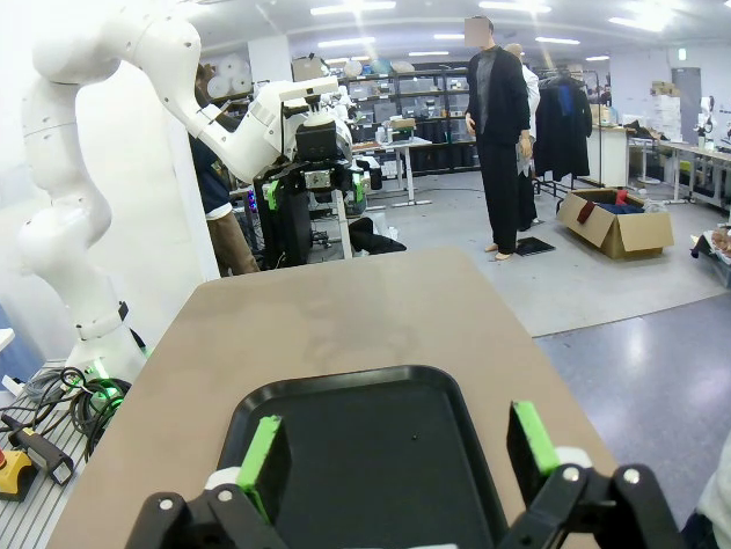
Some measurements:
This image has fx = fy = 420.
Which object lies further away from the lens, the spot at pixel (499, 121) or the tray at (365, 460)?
the spot at pixel (499, 121)
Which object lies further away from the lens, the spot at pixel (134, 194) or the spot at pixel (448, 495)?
the spot at pixel (134, 194)
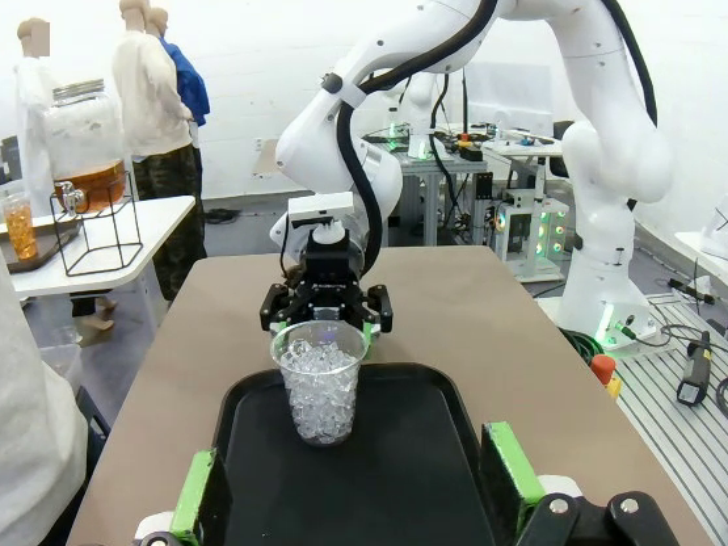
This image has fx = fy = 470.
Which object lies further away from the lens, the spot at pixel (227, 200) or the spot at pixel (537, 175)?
the spot at pixel (227, 200)
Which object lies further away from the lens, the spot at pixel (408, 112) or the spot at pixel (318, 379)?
the spot at pixel (408, 112)
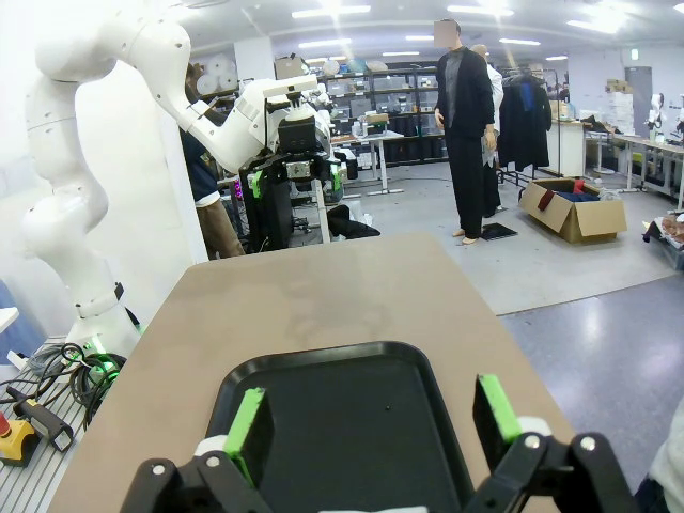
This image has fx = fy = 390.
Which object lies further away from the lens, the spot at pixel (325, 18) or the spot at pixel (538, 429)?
the spot at pixel (325, 18)
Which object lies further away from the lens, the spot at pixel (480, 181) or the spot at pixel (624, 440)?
the spot at pixel (480, 181)
